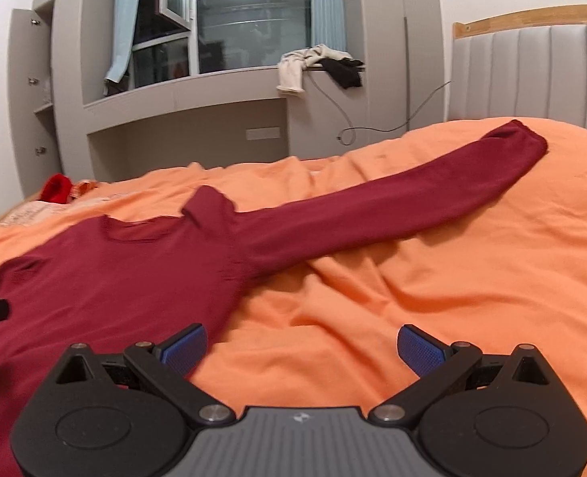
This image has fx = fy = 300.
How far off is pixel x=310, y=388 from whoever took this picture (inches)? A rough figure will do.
7 inches, roughly.
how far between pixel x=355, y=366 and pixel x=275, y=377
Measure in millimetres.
Around 56 millimetres.
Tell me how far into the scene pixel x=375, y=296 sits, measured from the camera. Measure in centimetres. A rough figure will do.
Pixel x=375, y=296 sits about 26 centimetres away.
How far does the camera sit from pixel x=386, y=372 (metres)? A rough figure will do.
0.17 metres.
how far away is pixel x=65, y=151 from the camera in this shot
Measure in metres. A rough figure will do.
That's 1.56 metres.
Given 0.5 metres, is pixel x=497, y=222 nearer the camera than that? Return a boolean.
True
